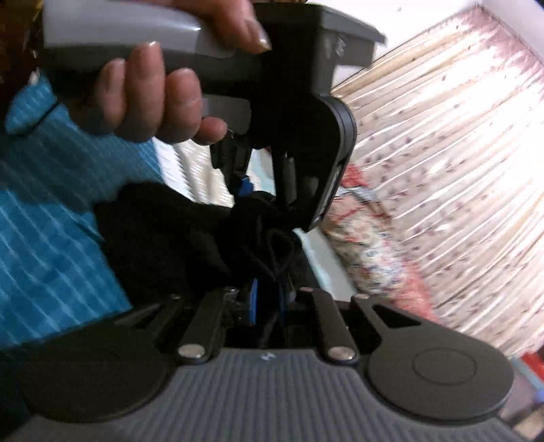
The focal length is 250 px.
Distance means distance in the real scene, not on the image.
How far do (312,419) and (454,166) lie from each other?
1.529 metres

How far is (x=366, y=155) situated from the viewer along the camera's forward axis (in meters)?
1.377

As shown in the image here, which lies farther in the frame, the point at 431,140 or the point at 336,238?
the point at 431,140

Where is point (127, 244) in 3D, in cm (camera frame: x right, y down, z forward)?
(-9.6, 1.7, 15.5)

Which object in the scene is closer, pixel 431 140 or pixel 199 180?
pixel 199 180

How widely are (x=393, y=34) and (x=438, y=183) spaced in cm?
111.4

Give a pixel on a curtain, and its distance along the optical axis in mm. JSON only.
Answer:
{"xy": [459, 170], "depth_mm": 1103}

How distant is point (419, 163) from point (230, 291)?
4.770ft

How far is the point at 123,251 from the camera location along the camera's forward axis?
14.9 centimetres

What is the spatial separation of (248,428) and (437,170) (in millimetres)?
1502

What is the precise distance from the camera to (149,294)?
0.480 ft

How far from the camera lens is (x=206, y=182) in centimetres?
31.8

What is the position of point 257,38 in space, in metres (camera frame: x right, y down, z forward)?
(-0.005, -0.088, 0.101)

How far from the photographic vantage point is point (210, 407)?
0.039 m

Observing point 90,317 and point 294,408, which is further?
point 90,317

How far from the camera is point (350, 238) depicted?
712 mm

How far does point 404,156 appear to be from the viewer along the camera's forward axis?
1271 millimetres

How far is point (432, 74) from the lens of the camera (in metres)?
1.205
